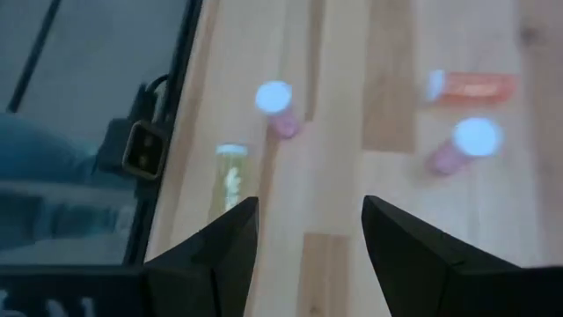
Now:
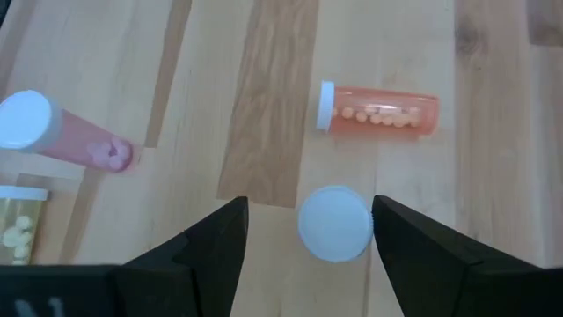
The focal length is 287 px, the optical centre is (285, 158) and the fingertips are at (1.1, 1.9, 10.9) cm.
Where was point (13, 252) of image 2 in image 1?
[230, 189]
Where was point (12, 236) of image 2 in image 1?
[230, 179]
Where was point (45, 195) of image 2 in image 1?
[247, 153]
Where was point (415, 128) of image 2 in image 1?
[494, 98]
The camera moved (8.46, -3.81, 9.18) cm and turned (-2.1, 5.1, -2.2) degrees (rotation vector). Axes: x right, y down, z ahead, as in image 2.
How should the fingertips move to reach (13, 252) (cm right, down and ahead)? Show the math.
Same point in image 1: (230, 189)
Lens distortion: small
Corrected for the turn = (230, 189) rotated by (2.1, -5.1, 2.2) degrees = (202, 176)
Shift in x = 202 − 13 = 189 px
Pixels from centre = 202 − 285 = -83 px
Depth = (focal length × move right − pixels from centre × move ahead) / shift = (287 × 8.46 − (-83) × 9.18) / 189 = (2428.02 − (-761.94)) / 189 = 3189.96 / 189 = 16.9 cm
Right of the camera ≈ -16.2 cm
Down from the camera ≈ 5.6 cm
Offset = (right, down, depth) − fingertips = (-16.2, 5.6, 16.9) − (1.1, 1.9, 10.9) = (-17.3, 3.7, 6.0) cm
If I closed now, would that point be between the fingertips? no
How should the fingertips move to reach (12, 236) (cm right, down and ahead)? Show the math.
Same point in image 1: (230, 179)
Lens distortion: small
Corrected for the turn = (230, 179) rotated by (2.1, -5.1, 2.2) degrees = (203, 166)
Shift in x = 203 − 12 = 191 px
Pixels from centre = 203 − 285 = -82 px
Depth = (focal length × move right − pixels from centre × move ahead) / shift = (287 × 8.46 − (-82) × 9.18) / 191 = (2428.02 − (-752.76)) / 191 = 3180.78 / 191 = 16.7 cm
Right of the camera ≈ -16.1 cm
Down from the camera ≈ 4.6 cm
Offset = (right, down, depth) − fingertips = (-16.1, 4.6, 16.7) − (1.1, 1.9, 10.9) = (-17.2, 2.7, 5.8) cm
If I closed now, would that point be between the fingertips? no
